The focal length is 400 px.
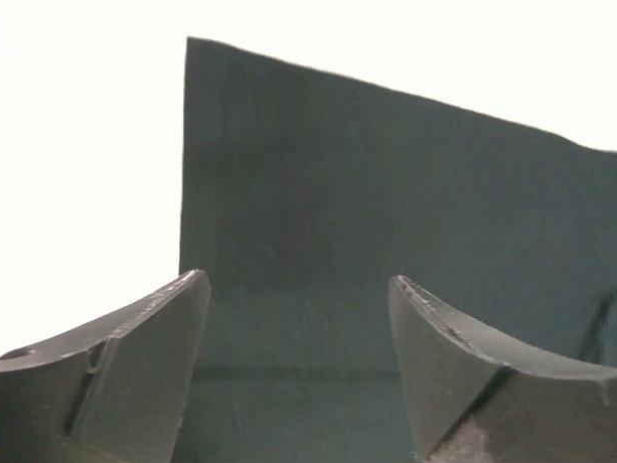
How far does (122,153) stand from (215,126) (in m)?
0.053

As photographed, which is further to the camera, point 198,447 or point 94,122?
point 198,447

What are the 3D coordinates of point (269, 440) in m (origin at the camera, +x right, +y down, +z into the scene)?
(-0.031, 0.166, 0.310)

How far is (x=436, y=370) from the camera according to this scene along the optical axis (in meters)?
0.090

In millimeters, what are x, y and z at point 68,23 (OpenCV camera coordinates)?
(-116, -100, 191)

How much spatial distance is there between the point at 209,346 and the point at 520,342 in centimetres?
22.6

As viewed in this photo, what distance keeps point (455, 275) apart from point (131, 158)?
247 millimetres

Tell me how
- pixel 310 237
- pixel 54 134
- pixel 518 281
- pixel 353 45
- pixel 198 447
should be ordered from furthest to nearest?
pixel 518 281 > pixel 198 447 > pixel 310 237 > pixel 353 45 > pixel 54 134

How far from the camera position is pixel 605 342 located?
39.9 cm

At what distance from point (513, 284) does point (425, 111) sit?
17.6 centimetres

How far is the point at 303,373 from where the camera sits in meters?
0.301

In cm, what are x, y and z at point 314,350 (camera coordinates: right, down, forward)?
(0.5, 9.0, 29.7)

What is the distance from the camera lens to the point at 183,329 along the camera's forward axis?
12.0 cm

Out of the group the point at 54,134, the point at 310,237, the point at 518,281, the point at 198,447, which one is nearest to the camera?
the point at 54,134

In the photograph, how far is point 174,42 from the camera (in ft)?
0.678

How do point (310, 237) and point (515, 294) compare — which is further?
point (515, 294)

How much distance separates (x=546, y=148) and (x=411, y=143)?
11.8cm

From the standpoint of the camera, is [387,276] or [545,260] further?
[545,260]

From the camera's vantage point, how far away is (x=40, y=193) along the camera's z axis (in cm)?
21.1

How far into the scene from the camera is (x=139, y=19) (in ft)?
0.652

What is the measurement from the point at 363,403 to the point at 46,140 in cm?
29.2

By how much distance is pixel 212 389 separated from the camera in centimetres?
28.1

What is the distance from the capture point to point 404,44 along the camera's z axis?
0.242 m
